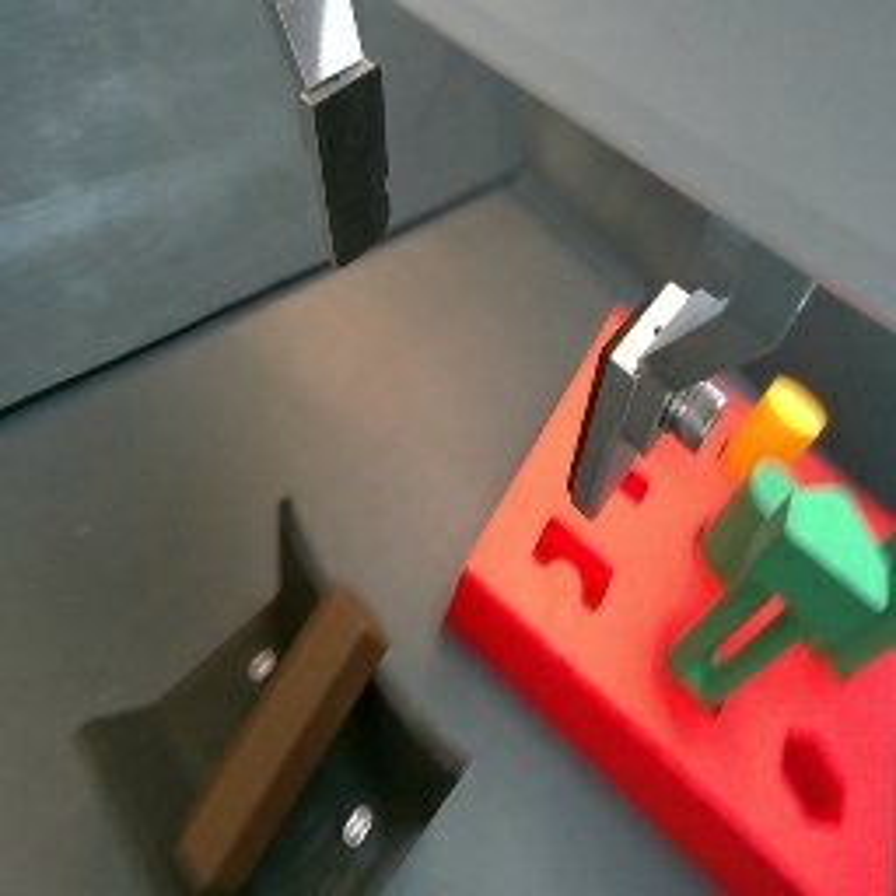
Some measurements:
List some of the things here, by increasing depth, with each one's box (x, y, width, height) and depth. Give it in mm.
black metal bracket: [80, 500, 386, 396]; 238 mm
red shape sorting board: [448, 312, 448, 584]; 304 mm
yellow cylinder: [721, 374, 105, 109]; 332 mm

